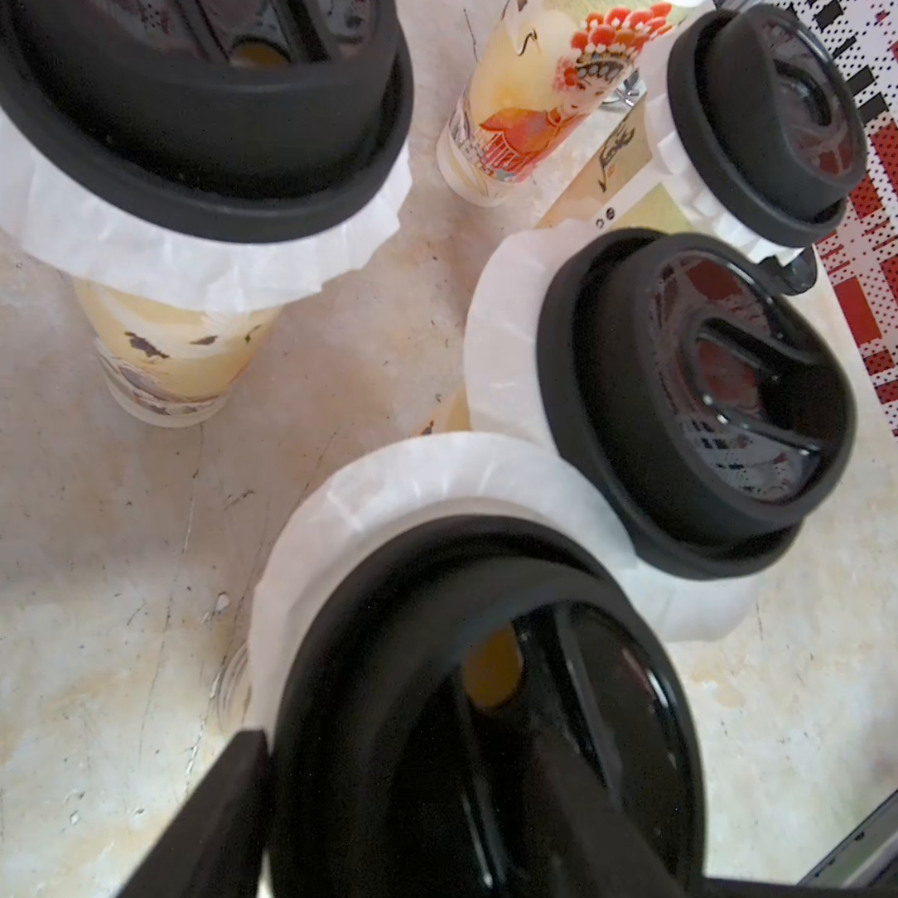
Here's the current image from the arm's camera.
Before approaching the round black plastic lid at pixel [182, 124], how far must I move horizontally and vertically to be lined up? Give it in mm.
left by 35 mm; up by 90 mm
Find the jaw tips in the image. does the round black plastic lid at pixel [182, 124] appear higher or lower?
higher
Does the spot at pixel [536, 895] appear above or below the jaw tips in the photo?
below
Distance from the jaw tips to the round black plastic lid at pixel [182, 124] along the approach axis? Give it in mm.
43 mm
